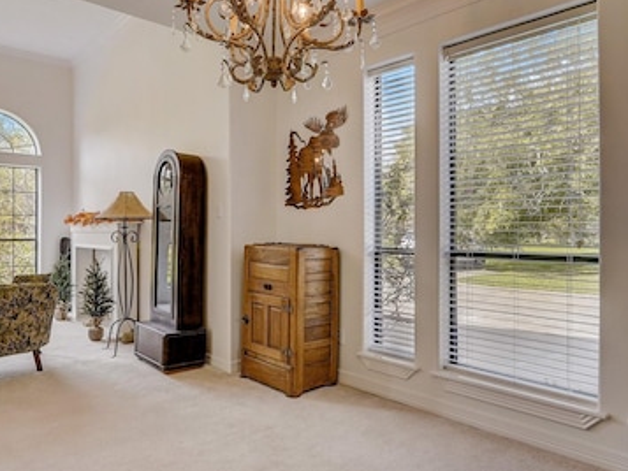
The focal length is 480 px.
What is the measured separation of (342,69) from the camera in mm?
3898

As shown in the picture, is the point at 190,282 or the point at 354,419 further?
the point at 190,282

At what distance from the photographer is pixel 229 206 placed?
4.25m

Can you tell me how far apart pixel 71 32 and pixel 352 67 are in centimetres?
449

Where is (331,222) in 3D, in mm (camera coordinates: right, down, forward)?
(140, -113, 4041)

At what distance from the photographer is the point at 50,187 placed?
7.15m

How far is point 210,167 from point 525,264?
2.84 metres

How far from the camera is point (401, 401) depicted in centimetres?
355

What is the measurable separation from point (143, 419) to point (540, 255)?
8.99 feet

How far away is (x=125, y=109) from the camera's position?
5941mm

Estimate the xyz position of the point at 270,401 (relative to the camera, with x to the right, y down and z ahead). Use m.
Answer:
(-0.33, 1.22, 3.57)

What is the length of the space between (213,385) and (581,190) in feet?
9.75

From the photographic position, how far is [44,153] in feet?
23.3

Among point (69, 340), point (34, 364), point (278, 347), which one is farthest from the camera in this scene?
point (69, 340)

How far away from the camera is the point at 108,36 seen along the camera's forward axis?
6.31 meters

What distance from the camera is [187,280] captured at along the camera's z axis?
4.45 meters

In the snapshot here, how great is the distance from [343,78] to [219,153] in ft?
4.33

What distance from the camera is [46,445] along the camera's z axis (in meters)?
2.81

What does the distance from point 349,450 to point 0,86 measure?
6.92m

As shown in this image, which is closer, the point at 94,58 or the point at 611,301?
the point at 611,301

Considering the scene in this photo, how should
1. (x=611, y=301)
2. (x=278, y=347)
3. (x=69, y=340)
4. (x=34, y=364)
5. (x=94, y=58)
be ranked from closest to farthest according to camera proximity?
1. (x=611, y=301)
2. (x=278, y=347)
3. (x=34, y=364)
4. (x=69, y=340)
5. (x=94, y=58)

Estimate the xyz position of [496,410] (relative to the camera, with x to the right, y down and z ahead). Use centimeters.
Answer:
(113, 109, 308)

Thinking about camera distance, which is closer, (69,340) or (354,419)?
(354,419)
